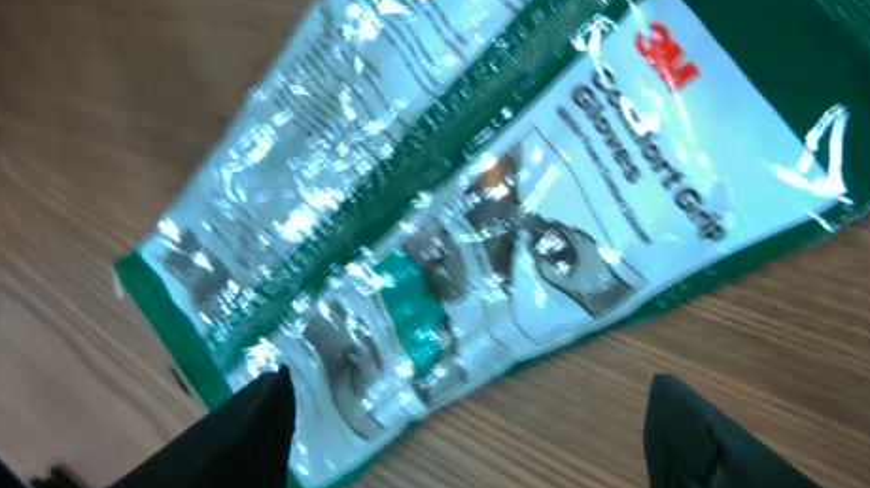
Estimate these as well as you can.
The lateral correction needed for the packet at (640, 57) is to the right.
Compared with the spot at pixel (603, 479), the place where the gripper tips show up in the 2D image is higher.
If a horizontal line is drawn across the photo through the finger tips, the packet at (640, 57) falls above it.
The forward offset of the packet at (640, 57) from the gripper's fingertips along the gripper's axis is 7cm.
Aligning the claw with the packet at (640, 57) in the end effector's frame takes 4cm to the right and 4cm up.
